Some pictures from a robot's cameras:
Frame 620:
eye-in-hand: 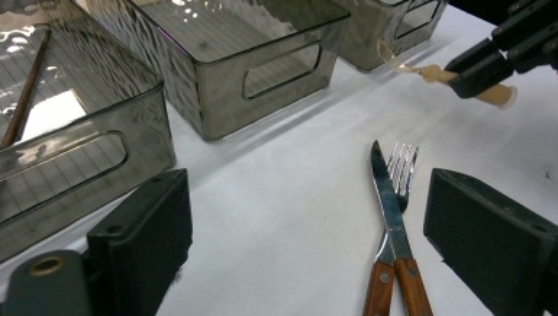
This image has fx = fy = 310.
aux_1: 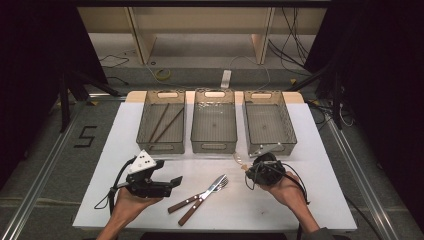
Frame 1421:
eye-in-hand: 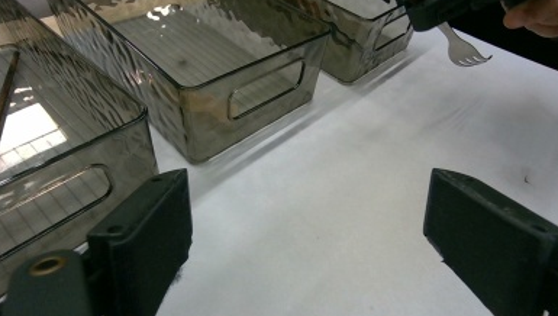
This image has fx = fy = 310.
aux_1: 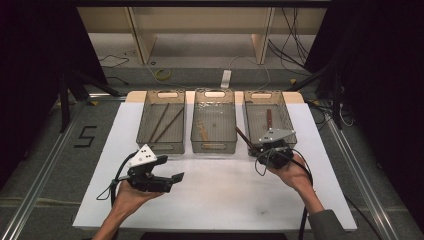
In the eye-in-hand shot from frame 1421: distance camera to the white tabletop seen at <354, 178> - 26 centimetres.
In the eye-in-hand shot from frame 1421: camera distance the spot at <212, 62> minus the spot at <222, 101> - 12 centimetres.
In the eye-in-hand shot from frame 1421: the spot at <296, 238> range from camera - 22 centimetres.
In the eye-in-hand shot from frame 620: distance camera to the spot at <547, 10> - 23 centimetres.
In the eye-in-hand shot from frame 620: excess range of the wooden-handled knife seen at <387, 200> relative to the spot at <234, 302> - 5 centimetres.
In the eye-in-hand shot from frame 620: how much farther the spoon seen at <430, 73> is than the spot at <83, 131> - 10 centimetres.
